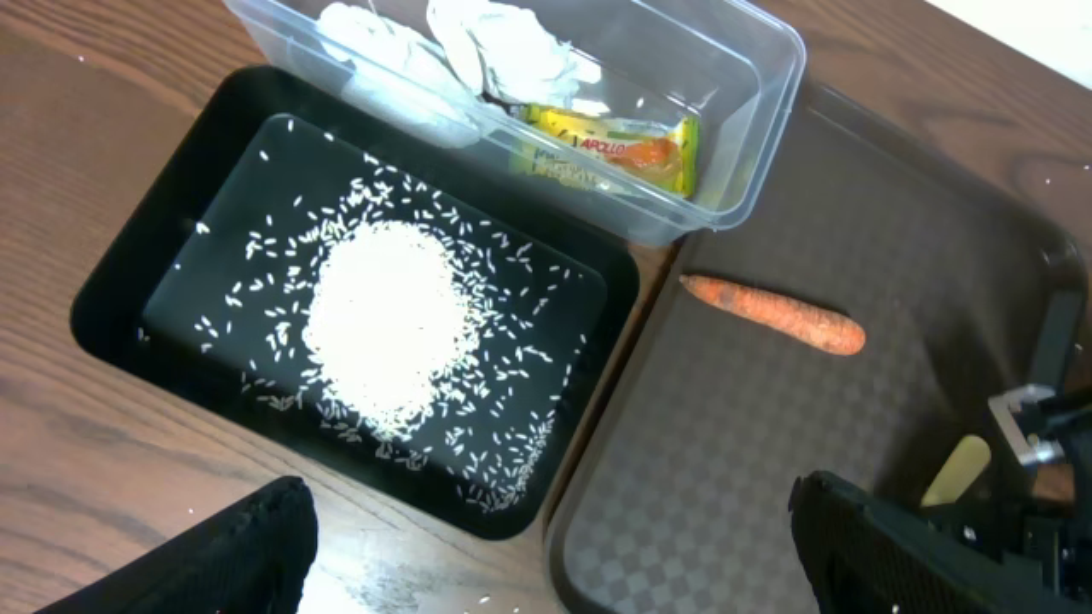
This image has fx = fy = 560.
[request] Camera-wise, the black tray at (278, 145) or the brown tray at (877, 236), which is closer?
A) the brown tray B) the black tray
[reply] B)
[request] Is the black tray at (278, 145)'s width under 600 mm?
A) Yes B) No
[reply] A)
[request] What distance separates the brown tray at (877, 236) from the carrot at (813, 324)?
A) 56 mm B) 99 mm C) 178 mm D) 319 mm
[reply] B)
